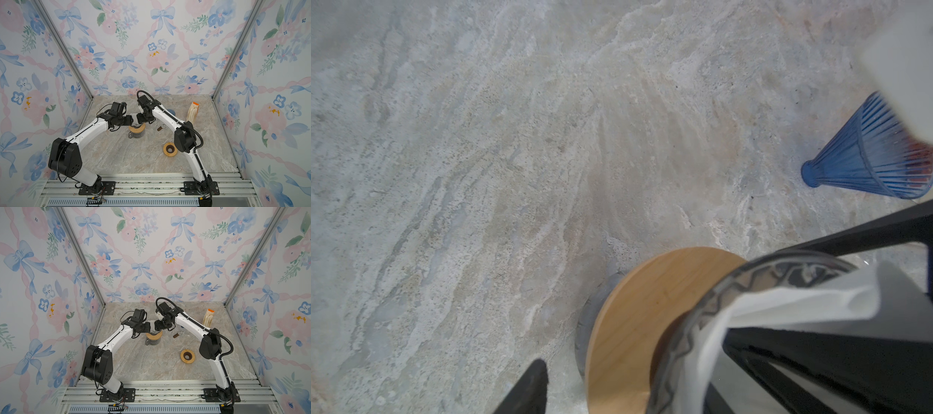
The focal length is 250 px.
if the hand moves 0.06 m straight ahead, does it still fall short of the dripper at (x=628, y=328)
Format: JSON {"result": false}
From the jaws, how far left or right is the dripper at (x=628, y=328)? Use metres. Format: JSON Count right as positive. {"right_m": 0.009}
